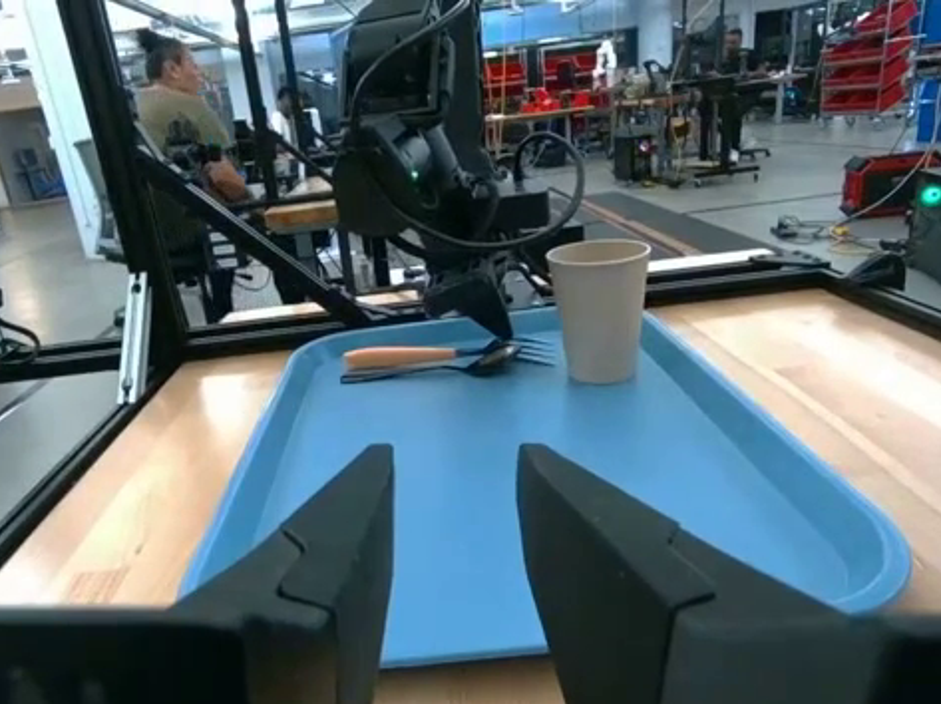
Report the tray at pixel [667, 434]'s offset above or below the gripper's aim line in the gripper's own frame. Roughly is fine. 0.15 metres down
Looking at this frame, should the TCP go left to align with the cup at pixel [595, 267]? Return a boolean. false
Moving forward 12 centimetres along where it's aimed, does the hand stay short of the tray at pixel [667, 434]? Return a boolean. true
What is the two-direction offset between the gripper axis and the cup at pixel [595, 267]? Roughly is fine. 0.13 metres right and 0.05 metres down
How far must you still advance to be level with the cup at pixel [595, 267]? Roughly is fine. 0.38 metres
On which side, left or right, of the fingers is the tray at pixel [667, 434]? right
